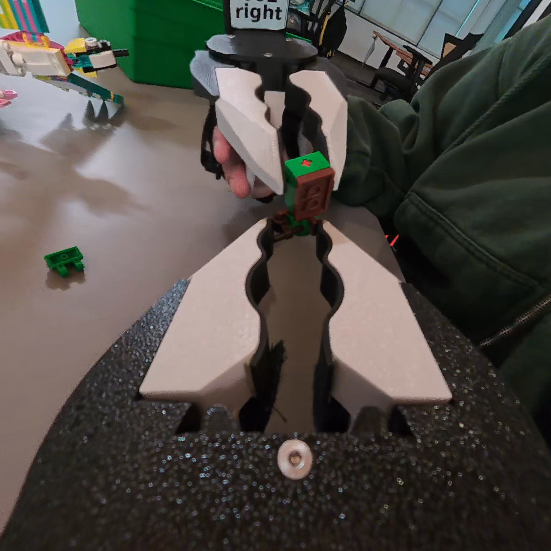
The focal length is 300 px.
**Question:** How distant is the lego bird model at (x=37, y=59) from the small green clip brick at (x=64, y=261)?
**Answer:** Around 163 millimeters.

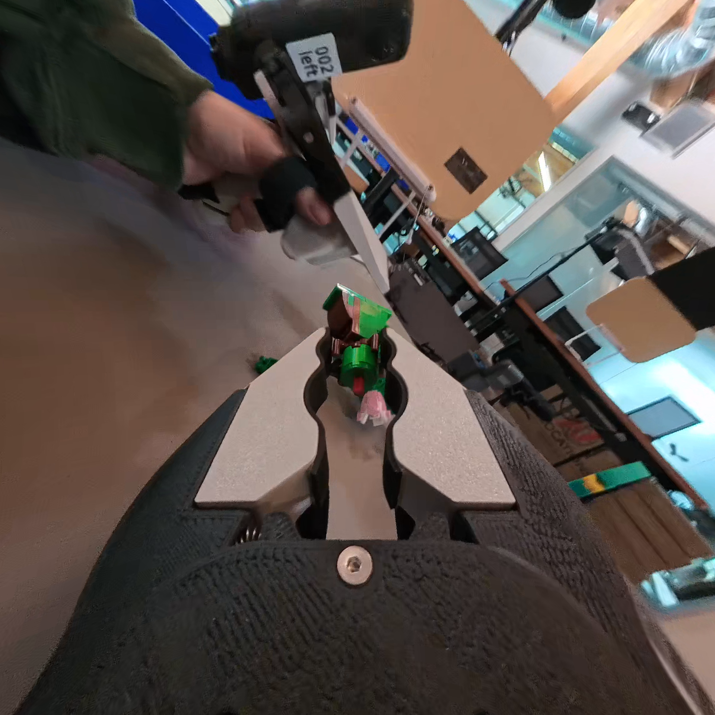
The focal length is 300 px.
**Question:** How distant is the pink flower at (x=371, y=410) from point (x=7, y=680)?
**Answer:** Around 194 millimeters.

